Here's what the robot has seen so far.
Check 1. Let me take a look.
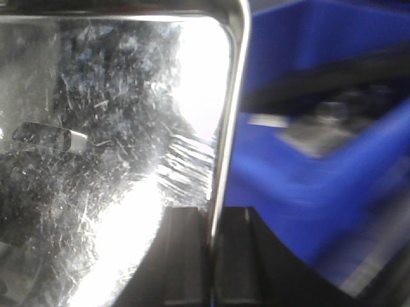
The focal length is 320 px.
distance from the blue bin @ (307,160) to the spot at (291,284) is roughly 449 mm
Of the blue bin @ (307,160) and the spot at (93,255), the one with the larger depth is the blue bin @ (307,160).
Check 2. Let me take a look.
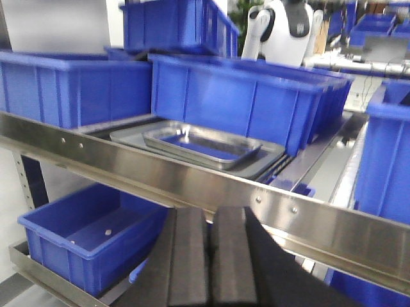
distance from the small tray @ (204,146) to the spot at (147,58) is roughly 330 mm
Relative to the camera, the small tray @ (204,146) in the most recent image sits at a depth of 775 mm.
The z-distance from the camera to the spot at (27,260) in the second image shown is 1041 mm.
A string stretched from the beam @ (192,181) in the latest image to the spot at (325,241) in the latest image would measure 234 mm.
